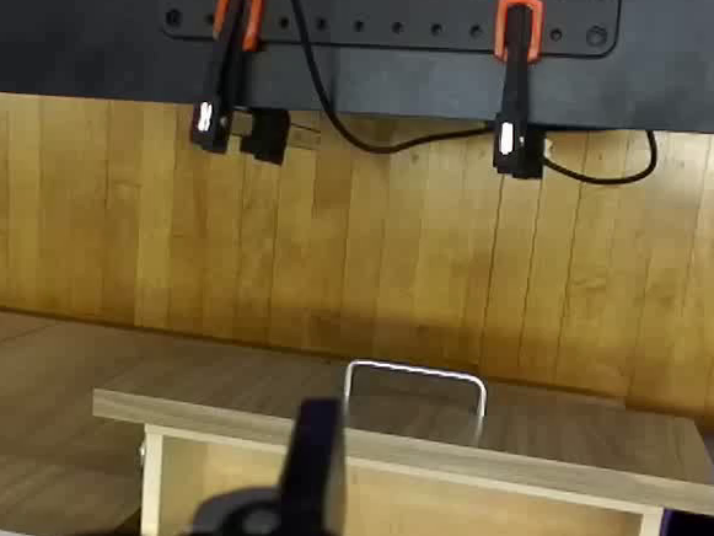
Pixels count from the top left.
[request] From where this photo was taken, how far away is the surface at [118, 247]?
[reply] About 1.516 meters.
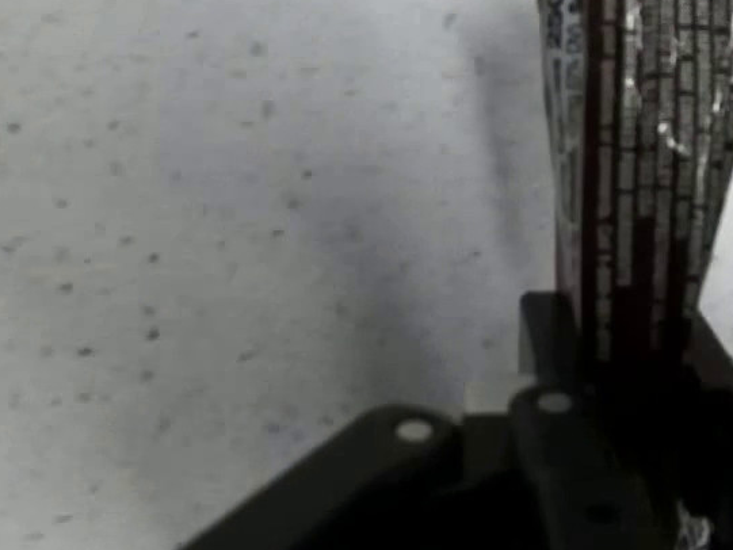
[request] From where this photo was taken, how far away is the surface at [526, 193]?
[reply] About 0.201 meters.
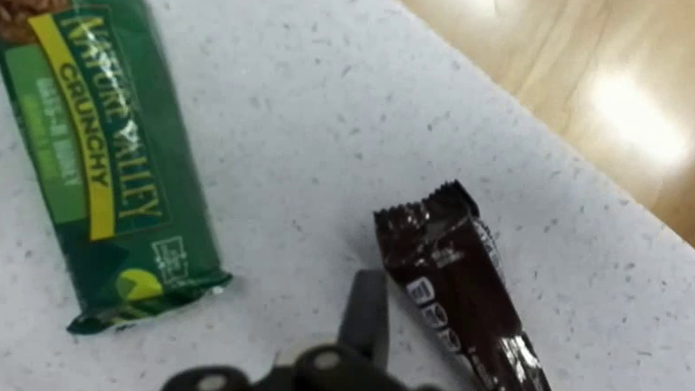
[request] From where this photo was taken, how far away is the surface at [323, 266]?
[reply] About 0.222 meters.
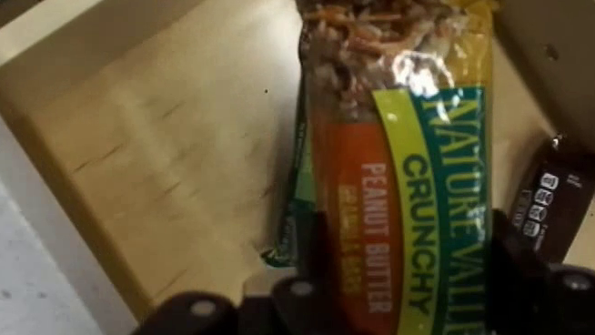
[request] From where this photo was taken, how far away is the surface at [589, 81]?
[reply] About 0.312 meters.
